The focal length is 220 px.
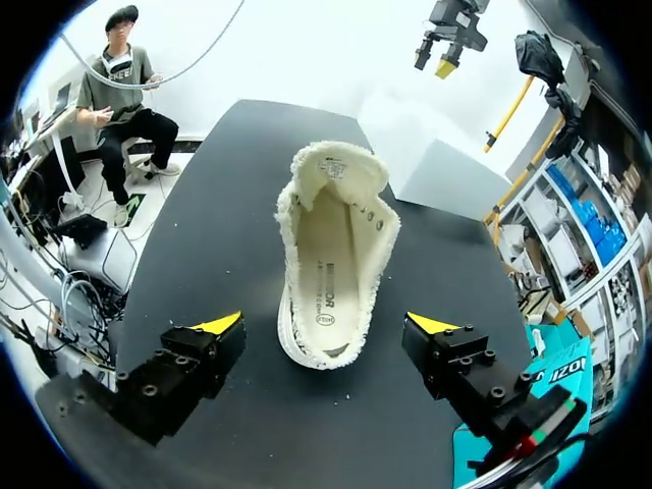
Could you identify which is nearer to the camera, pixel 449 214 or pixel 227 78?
pixel 449 214

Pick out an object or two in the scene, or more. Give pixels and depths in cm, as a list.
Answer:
- insole [328,276]: 22.3 cm

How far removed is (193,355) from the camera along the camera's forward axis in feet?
0.199

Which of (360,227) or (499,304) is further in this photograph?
(499,304)

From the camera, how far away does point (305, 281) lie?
215mm

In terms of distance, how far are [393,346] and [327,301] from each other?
3.75 inches

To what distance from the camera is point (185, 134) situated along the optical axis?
1305mm

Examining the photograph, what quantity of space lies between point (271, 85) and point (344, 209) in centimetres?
140.1

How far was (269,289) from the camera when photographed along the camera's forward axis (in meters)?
0.213

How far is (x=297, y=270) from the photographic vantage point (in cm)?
16.5

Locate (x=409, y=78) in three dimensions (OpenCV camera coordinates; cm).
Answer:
(56.2, -113.5, 109.0)

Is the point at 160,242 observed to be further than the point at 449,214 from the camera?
No

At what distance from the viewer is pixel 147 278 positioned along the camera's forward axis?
0.171 metres

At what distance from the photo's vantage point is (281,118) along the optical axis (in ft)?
1.530

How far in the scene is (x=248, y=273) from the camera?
0.711 feet

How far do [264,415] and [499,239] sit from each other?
2.514 meters

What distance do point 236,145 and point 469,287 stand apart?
492mm

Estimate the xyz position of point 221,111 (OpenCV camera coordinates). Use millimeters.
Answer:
(-792, -973, 1234)
